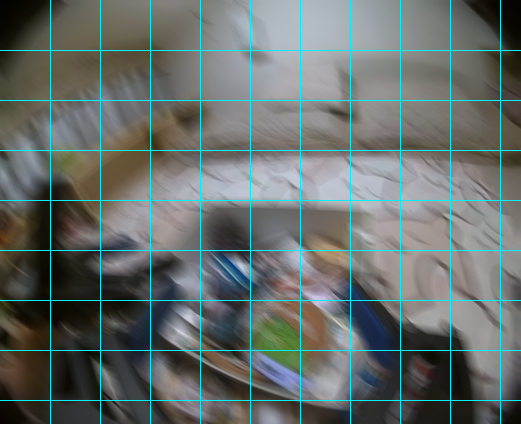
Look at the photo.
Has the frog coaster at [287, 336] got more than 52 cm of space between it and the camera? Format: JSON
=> {"estimate": false}
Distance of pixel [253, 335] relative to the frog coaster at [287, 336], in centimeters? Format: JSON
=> {"estimate_cm": 4.8}
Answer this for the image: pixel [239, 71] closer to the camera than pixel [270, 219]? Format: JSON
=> {"estimate": false}
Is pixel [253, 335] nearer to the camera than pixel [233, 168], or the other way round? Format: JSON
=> {"estimate": "pixel [253, 335]"}
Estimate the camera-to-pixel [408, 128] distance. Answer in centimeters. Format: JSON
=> {"estimate_cm": 54.4}
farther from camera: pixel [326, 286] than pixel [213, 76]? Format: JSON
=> {"estimate": false}
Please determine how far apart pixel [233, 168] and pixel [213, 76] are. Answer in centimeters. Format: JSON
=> {"estimate_cm": 81.3}
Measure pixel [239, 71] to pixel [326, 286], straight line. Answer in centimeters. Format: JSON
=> {"estimate_cm": 127.3}
